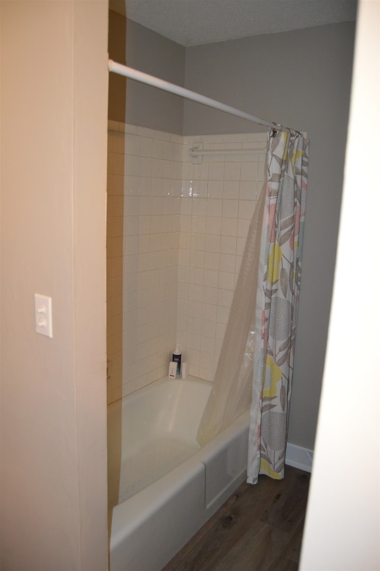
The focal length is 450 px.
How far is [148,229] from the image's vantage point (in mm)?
2748

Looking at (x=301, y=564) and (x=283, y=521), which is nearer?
(x=301, y=564)

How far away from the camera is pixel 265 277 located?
2320 millimetres

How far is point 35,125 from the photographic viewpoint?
124 centimetres

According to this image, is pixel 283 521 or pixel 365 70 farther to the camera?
pixel 283 521

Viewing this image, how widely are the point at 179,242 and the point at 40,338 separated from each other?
179cm

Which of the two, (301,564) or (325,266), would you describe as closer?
(301,564)

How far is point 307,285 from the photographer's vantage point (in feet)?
8.68

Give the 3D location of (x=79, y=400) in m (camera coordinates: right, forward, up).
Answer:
(-0.32, 1.31, -0.34)

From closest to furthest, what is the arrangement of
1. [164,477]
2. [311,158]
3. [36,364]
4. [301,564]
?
[301,564] < [36,364] < [164,477] < [311,158]

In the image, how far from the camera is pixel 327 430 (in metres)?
0.38

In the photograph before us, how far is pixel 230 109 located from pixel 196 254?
48.2 inches

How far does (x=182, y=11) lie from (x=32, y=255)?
66.4 inches

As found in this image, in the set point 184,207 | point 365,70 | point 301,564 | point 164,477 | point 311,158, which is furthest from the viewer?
point 184,207

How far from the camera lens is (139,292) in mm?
2750

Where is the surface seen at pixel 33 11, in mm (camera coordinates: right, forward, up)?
(-418, 1198, 733)

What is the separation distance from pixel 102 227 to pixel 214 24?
1740 millimetres

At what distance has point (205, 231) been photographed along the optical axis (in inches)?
115

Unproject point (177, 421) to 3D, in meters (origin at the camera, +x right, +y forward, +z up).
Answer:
(-0.08, 2.95, -0.89)

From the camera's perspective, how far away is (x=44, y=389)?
138 centimetres

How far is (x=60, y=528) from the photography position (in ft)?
4.69

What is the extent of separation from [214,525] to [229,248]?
5.14ft

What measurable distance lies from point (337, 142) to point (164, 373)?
5.97 ft
